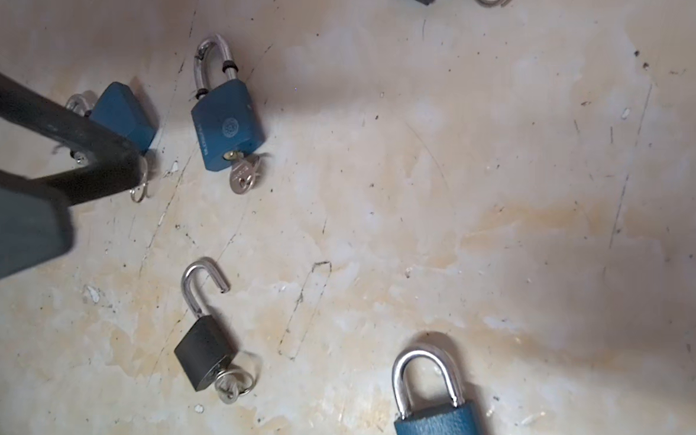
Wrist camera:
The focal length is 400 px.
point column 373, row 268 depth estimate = 8 inches
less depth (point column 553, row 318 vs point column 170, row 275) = point column 553, row 318
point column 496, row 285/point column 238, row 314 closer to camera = point column 496, row 285
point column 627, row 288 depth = 5 inches
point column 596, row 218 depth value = 6 inches
